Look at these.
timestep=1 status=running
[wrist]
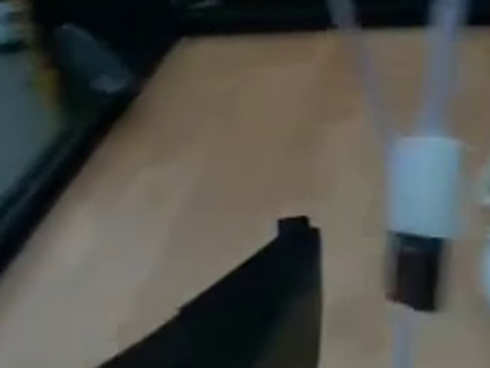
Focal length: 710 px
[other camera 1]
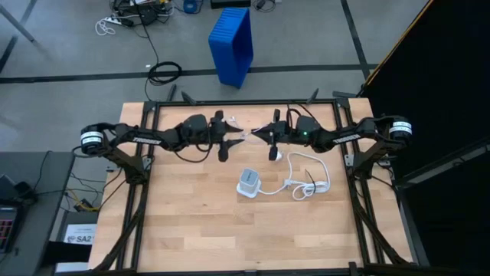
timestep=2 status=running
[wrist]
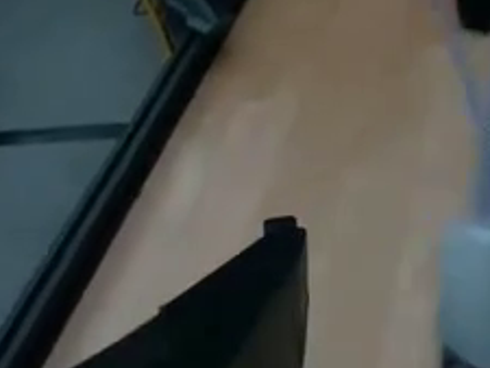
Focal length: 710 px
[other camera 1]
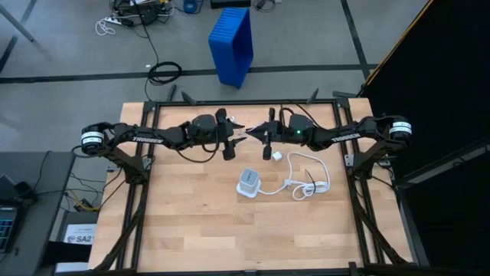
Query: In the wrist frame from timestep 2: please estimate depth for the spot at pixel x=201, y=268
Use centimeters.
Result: Looks like 37.7 centimetres.
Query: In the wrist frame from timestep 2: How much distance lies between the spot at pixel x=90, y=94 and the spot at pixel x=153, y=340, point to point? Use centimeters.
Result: Approximately 233.9 centimetres.
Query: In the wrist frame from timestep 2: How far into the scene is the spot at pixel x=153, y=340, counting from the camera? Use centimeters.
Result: That's 7.1 centimetres.
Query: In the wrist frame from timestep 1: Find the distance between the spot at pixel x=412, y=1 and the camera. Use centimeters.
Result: Somewhere near 56.1 centimetres.
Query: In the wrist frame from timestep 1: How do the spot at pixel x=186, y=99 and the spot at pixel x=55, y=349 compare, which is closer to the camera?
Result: The spot at pixel x=55, y=349, I think.
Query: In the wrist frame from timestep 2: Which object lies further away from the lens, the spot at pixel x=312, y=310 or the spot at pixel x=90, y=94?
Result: Farther: the spot at pixel x=90, y=94
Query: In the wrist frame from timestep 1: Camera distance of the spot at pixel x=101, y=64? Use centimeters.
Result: Around 52.5 centimetres.
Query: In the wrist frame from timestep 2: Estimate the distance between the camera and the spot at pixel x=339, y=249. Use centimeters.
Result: Close to 35.0 centimetres.
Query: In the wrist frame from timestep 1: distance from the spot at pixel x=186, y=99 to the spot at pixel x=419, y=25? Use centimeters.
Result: It comes to 19.6 centimetres.
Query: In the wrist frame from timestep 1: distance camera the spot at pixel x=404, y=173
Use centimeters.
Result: About 11.8 centimetres.
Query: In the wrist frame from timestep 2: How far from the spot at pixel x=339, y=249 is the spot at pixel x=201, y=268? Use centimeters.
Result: About 7.4 centimetres, straight-line.
